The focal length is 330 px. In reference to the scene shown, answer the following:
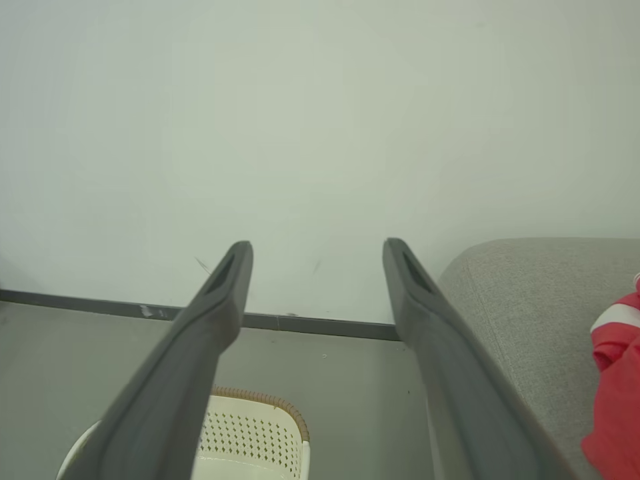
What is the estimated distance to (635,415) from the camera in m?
0.181

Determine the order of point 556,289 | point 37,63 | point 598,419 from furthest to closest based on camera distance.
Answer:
point 37,63 > point 556,289 > point 598,419

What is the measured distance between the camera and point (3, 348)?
0.748 m

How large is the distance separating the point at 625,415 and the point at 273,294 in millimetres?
596

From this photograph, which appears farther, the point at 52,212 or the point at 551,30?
the point at 52,212

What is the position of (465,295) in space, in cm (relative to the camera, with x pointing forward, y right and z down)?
(39.3, 16.8, 6.3)

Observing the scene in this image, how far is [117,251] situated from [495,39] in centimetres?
79.8

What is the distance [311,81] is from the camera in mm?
478

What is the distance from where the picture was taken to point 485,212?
0.538 metres

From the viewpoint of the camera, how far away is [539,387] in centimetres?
26.0

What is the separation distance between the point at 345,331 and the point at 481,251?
1.263 feet

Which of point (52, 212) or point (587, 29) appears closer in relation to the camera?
point (587, 29)

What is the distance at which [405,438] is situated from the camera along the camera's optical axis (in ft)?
1.819

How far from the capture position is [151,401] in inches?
2.33

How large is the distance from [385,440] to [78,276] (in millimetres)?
799

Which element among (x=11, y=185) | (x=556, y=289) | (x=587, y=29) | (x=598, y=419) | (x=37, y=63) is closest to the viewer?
(x=598, y=419)

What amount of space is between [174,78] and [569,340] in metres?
0.596

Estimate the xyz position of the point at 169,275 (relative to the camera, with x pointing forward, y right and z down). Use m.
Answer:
(0.741, -0.342, 0.080)

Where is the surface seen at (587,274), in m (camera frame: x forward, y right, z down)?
(0.345, 0.270, 0.035)

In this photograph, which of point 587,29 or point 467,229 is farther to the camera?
point 467,229

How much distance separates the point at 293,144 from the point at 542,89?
1.133 feet

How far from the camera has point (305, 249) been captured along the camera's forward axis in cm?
63.8

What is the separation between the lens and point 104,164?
61.5 centimetres
